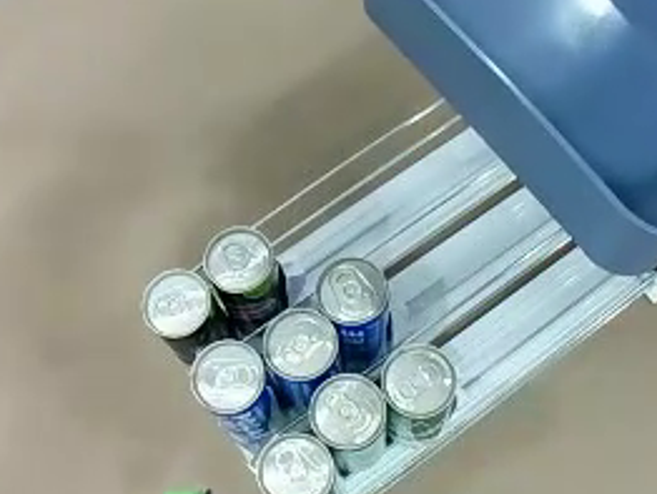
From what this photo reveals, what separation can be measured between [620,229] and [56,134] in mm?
605

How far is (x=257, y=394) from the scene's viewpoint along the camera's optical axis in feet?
1.98

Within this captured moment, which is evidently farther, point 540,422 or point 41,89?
point 41,89

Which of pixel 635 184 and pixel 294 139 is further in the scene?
pixel 294 139

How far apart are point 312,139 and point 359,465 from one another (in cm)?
32.0

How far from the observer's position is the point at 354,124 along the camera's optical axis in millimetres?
840

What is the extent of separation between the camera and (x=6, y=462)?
2.444ft

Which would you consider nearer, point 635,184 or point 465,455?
point 635,184

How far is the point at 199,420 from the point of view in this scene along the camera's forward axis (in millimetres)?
748

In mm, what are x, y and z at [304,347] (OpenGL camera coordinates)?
(-17, -68, -615)

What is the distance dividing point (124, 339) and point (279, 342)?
0.716ft

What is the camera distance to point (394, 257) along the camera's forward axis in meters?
0.78

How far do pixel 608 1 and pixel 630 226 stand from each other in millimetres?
213

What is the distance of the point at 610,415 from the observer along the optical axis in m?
0.72

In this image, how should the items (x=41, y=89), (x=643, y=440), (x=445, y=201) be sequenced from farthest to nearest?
(x=41, y=89), (x=445, y=201), (x=643, y=440)

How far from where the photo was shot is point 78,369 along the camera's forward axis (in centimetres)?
77.2

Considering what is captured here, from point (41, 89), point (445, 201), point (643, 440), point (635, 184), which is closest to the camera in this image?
point (635, 184)

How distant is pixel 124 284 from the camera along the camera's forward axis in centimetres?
79.7

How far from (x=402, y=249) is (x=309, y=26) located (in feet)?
0.85

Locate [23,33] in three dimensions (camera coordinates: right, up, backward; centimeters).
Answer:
(-32.7, 22.5, -90.9)

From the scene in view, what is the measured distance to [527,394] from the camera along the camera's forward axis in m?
0.74

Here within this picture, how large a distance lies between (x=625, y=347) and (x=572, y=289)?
0.07 meters

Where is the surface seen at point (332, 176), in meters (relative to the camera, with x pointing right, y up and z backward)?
(0.003, 0.064, -0.821)
